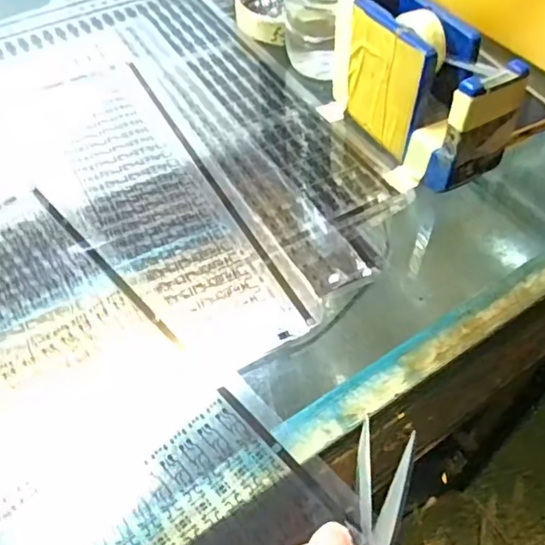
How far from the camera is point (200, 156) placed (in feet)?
1.285

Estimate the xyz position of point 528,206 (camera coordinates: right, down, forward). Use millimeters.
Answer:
(275, -70, 583)

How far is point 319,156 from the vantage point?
0.388 metres

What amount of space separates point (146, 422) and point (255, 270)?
0.108m

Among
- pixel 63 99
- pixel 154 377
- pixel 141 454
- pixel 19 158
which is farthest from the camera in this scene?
pixel 63 99

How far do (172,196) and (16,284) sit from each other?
109mm

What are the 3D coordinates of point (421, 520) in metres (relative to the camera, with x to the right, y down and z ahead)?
(0.269, 0.447, 0.947)

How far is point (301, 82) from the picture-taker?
454mm

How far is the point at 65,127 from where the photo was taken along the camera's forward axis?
0.415 metres

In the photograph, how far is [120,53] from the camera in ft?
1.562

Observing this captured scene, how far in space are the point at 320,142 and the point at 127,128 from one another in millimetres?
141

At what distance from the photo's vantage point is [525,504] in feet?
3.171

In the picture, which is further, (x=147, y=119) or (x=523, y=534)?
(x=523, y=534)

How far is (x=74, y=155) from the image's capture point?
0.395 metres

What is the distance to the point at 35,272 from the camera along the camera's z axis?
32.6 centimetres

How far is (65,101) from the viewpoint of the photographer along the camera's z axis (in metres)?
0.435

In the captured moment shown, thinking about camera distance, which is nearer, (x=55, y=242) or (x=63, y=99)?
(x=55, y=242)

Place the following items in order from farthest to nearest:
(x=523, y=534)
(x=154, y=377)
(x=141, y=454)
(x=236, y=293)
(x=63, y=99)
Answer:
(x=523, y=534) > (x=63, y=99) > (x=236, y=293) > (x=154, y=377) > (x=141, y=454)

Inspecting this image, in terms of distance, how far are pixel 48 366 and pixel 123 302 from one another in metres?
0.051

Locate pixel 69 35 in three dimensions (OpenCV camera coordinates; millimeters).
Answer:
(-173, -201, 497)

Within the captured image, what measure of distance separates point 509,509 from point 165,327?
92.5cm

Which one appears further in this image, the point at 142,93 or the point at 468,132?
the point at 142,93

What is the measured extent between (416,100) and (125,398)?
24.6 cm
